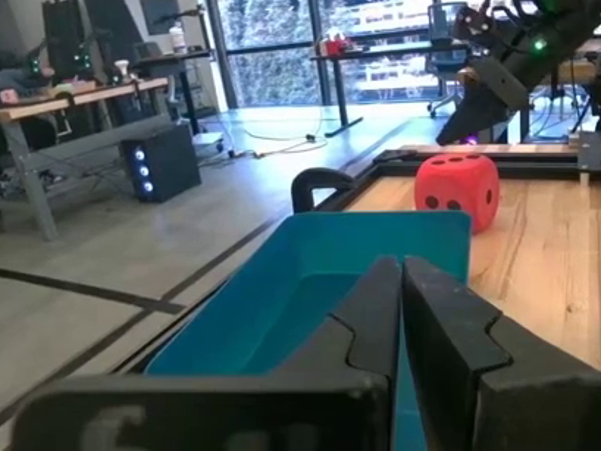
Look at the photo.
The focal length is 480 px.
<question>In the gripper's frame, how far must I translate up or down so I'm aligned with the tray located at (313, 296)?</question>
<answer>19.7 cm down</answer>
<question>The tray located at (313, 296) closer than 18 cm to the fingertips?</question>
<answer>Nope</answer>
